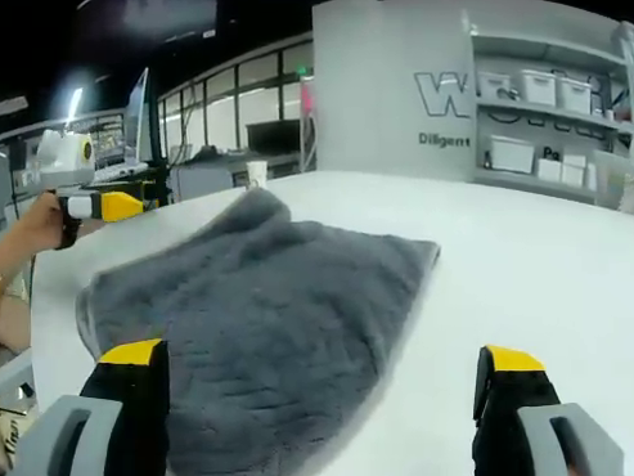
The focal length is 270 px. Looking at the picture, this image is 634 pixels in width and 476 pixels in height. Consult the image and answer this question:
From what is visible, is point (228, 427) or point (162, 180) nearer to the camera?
point (228, 427)

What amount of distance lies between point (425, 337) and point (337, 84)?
115.00 inches

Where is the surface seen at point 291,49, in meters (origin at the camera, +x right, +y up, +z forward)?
(-0.371, 2.736, 3.248)

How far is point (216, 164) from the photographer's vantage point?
229.8 centimetres

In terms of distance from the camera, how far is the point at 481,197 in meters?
0.685

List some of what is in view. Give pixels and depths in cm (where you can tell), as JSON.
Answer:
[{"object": "white table", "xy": [557, 277]}, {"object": "towel", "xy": [261, 317], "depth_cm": 22.7}]

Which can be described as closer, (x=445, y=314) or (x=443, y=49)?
(x=445, y=314)

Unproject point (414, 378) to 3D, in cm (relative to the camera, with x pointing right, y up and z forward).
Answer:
(6.6, -9.7, 15.9)

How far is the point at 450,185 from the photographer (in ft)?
2.756

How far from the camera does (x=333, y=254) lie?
34.6cm

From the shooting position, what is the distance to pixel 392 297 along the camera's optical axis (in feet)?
0.812

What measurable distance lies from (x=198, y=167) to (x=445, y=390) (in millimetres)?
2632

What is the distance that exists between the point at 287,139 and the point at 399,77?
1669 mm

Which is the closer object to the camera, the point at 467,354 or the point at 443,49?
the point at 467,354

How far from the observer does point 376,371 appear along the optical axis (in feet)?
0.547

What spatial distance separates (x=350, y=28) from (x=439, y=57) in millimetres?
995

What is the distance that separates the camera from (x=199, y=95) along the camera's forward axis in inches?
177.12

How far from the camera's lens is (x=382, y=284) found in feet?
0.890
